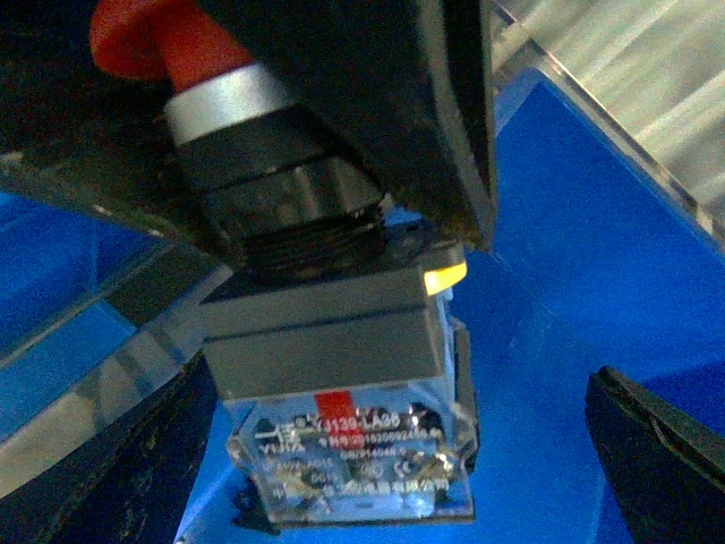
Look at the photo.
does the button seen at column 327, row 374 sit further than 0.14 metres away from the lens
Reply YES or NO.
NO
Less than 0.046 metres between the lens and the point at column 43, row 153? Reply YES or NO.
NO
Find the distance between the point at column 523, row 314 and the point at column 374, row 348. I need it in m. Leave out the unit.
0.47
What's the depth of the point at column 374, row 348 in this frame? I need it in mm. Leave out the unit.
63
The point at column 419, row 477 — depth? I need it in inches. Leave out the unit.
3
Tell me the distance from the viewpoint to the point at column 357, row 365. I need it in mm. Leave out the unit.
65
